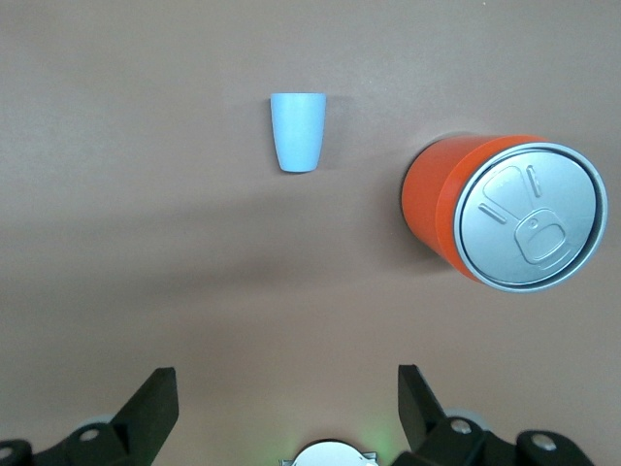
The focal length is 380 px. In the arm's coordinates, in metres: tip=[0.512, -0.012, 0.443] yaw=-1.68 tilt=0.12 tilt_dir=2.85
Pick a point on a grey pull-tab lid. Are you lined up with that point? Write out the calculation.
Grey pull-tab lid: at (510, 213)
Spot straight below the gripper: (309, 207)
Gap right in the image ≈ 0.219 m
Gap up in the image ≈ 0.024 m
Image right, in the arm's axes = (cos(yaw), sin(yaw)) = (cos(-1.68), sin(-1.68)) = (-0.109, -0.994)
Image up, in the arm's axes = (-sin(yaw), cos(yaw)) = (0.994, -0.109)
Move = gap right · image right + gap up · image up = 0.219 · (-0.109, -0.994) + 0.024 · (0.994, -0.109) = (0.000, -0.220) m
New position = tip + move = (0.512, -0.012) + (0.000, -0.220) = (0.512, -0.232) m
Distance to move = √(0.000² + (-0.220)²) = 0.220 m
Lined up (within 0.02 m)? 0.220 ≥ 0.02, so no
